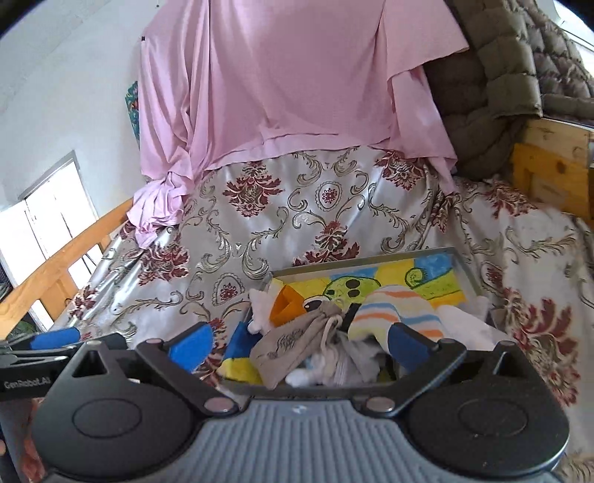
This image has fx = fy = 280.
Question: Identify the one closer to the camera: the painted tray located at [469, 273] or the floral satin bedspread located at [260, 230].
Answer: The painted tray is nearer the lens.

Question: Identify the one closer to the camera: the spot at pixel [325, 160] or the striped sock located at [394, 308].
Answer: The striped sock located at [394, 308] is nearer the lens.

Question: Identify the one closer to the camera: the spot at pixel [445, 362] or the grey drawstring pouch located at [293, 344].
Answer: The spot at pixel [445, 362] is nearer the lens.

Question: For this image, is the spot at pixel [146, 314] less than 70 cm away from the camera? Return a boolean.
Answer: true

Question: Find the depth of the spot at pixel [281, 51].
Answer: 76.7 cm, roughly.

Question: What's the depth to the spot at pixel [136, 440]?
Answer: The camera is 3.6 cm from the spot at pixel [136, 440].

